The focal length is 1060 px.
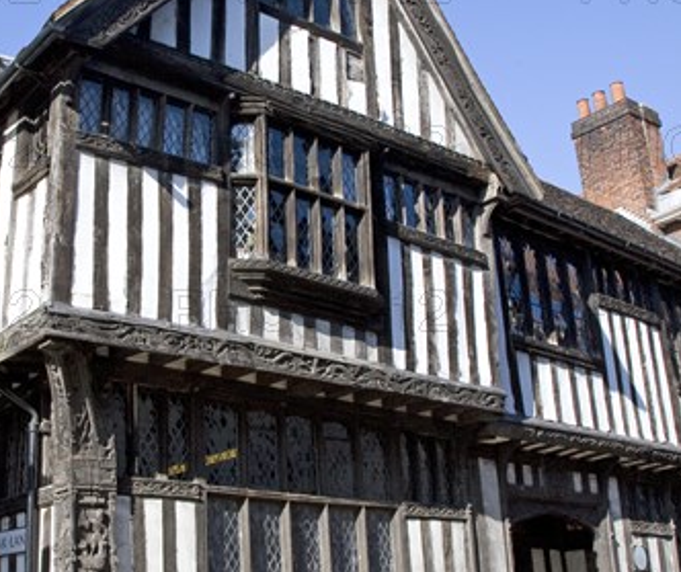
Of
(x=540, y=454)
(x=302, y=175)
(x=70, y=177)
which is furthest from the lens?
(x=540, y=454)

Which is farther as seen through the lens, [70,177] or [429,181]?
[429,181]

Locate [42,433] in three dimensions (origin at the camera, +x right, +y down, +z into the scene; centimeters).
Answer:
(-259, 129, 926)

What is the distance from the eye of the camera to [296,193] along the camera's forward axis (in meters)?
10.6

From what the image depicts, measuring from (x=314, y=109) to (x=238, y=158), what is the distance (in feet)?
3.53

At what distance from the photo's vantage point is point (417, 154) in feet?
39.3

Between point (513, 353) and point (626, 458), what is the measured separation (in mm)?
2333

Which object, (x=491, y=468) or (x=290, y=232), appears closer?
(x=290, y=232)

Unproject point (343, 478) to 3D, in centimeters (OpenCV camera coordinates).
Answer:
(3, 191, 1043)

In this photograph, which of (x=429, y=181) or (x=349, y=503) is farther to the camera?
(x=429, y=181)

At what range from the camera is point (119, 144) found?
9.54m

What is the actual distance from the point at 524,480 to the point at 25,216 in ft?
21.6

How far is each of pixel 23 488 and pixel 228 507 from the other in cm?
185

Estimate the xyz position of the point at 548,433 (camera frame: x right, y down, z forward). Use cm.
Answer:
(251, 178, 1266)

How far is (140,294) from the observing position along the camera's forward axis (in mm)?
9243

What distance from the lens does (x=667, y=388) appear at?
15408 mm

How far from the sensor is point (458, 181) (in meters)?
12.6

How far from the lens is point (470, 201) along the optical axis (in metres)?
12.7

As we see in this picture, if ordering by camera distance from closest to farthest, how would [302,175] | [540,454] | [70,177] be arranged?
[70,177] → [302,175] → [540,454]

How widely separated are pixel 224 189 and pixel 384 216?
7.00ft

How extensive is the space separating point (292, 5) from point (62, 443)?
18.2 ft

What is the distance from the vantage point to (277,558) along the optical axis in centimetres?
957

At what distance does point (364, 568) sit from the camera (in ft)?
33.3
